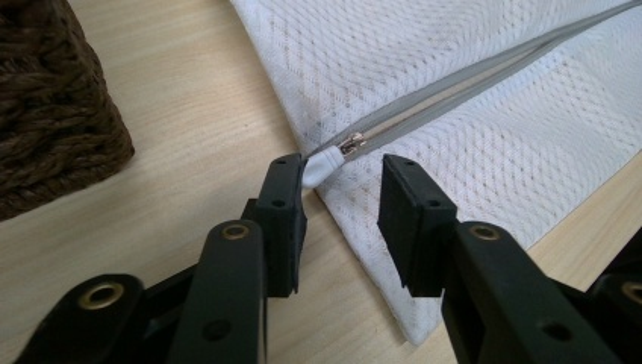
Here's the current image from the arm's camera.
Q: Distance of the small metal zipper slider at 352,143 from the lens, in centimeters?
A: 13.5 centimeters.
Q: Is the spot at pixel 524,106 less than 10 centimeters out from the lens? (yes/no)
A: No.
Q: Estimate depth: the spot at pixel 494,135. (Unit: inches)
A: 6.6 inches.
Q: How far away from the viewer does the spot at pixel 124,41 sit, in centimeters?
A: 13.7 centimeters.
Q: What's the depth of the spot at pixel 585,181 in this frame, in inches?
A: 7.0 inches.
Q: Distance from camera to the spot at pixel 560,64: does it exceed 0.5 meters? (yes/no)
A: No.
